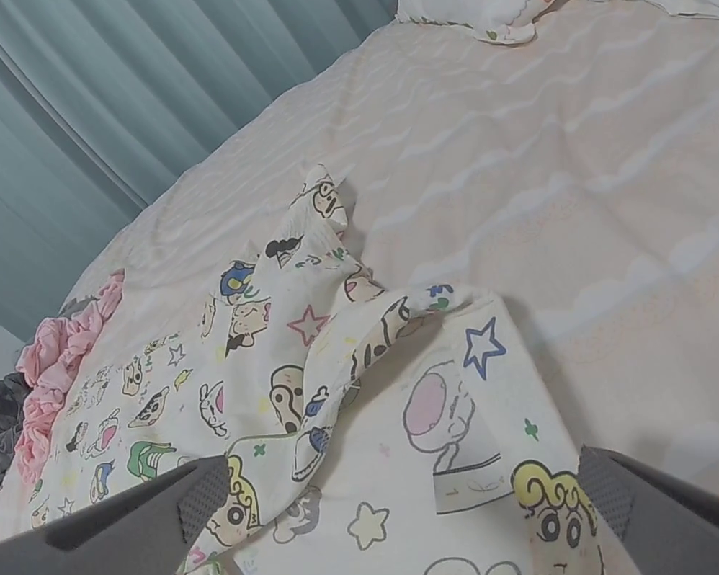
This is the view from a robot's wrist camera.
Operator: Answer this for the image: the spot at x=193, y=411 closer to the camera than the spot at x=563, y=330? Return a boolean.
Robot: False
Operator: Which of the two, the spot at x=420, y=251 or the spot at x=452, y=343, is further from the camera? Use a full sentence.
Robot: Between the spot at x=420, y=251 and the spot at x=452, y=343, the object deeper in the scene is the spot at x=420, y=251.
Operator: Is the distance from the camera to the spot at x=436, y=181 greater than the distance to the spot at x=533, y=159? Return a boolean.
Robot: True
Operator: is the camera less than 5 in away from the spot at x=448, y=191
Return a boolean.
Robot: False
